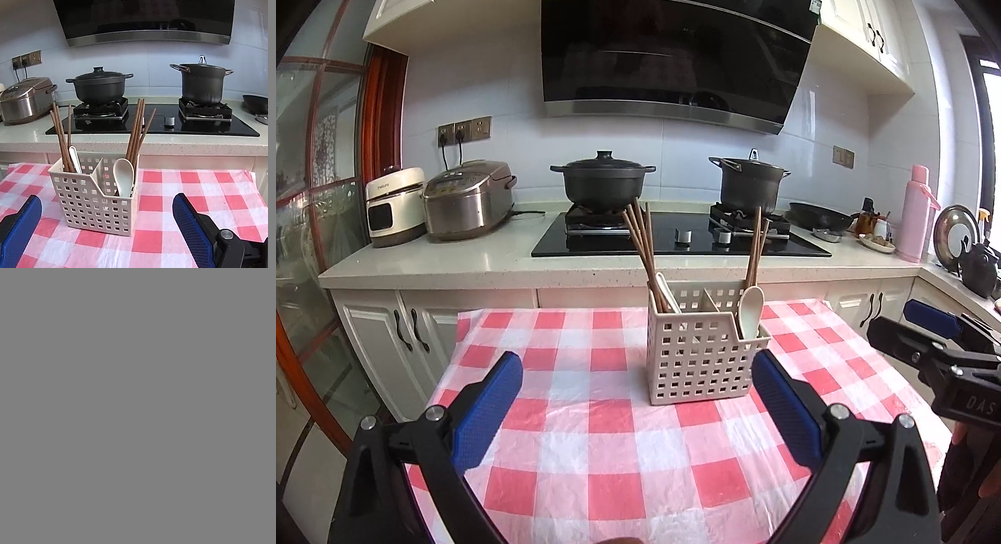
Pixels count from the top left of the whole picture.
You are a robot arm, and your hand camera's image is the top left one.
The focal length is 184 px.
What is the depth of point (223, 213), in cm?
34.6
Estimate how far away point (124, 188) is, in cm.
31.8
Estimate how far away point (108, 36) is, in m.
0.84
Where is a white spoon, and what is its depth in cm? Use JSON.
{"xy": [124, 175], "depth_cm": 31.3}
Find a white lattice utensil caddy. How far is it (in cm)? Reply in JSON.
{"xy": [95, 198], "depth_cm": 31.1}
